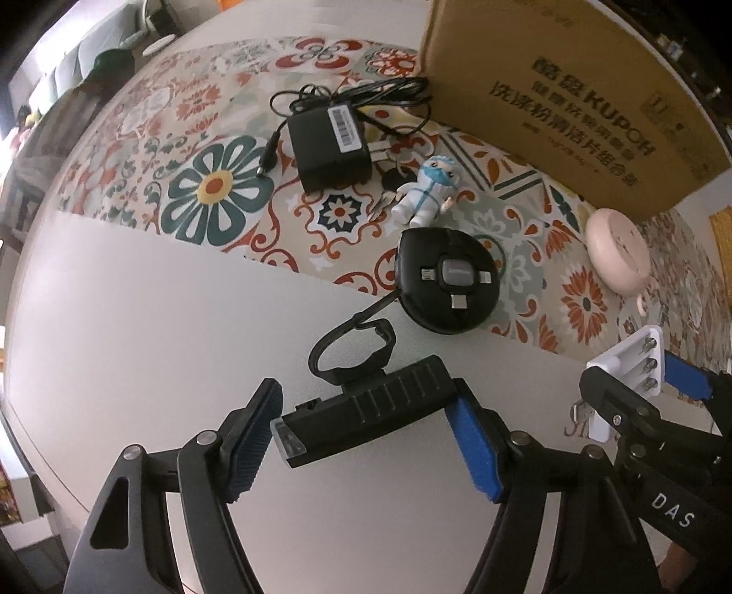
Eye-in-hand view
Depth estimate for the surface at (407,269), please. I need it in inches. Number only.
5.1
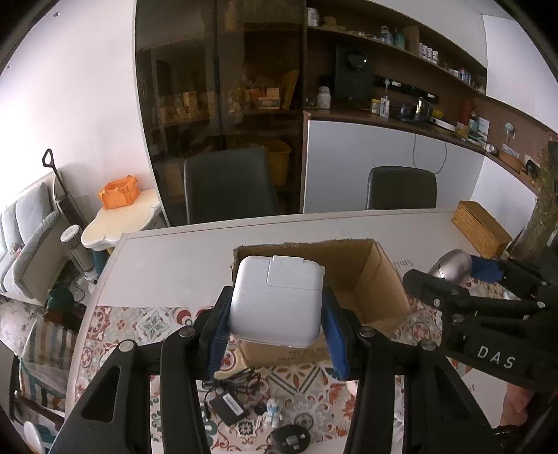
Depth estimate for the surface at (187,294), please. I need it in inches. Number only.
17.3
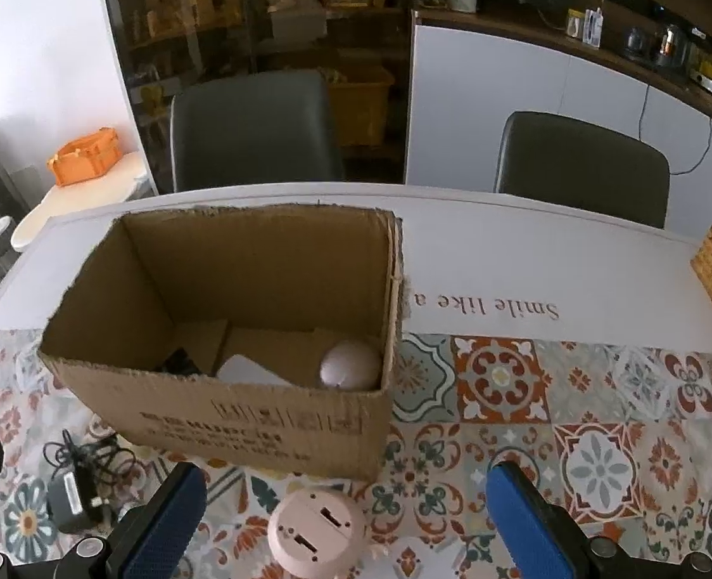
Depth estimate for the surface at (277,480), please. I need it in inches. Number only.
11.3
